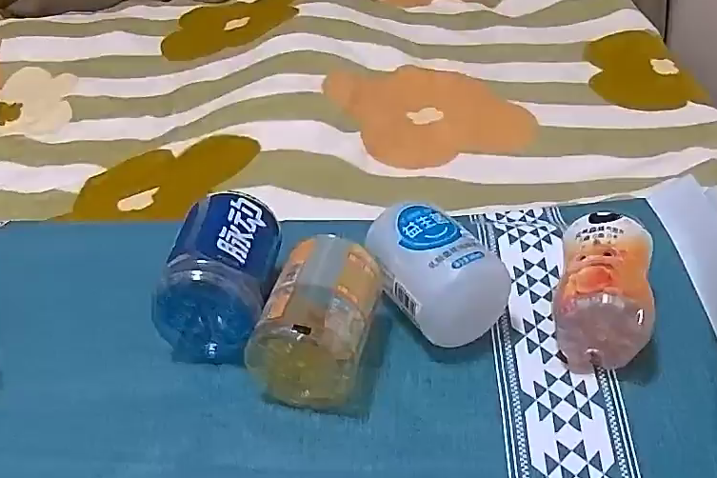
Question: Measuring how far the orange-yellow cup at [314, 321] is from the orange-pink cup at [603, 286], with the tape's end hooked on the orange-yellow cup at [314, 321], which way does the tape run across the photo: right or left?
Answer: Right.

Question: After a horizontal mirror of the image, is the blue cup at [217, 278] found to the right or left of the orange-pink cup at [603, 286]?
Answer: Right.

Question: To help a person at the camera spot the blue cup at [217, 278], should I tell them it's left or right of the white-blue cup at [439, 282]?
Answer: Left.

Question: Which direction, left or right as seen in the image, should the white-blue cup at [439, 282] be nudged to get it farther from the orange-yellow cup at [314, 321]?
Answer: Right.

